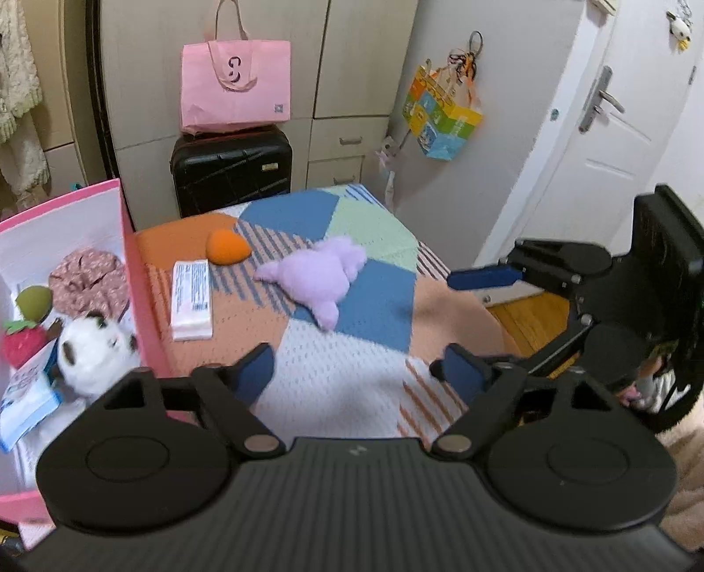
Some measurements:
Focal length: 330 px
Can you estimate how far the tissue pack @ <192, 293> is from the panda plush @ <95, 350>? Report lengths in centimetres.
Answer: ~12.2 centimeters
Range to the bench @ <343, 379>? Report lengths in centimetres.
Answer: Approximately 28.9 centimeters.
Is the tissue pack @ <192, 293> nearer than 10 centimeters to the camera or not? Answer yes or no.
Answer: No.
Under 50 centimeters from the camera, the spot at <362, 387>? Answer yes or no.
Answer: Yes.
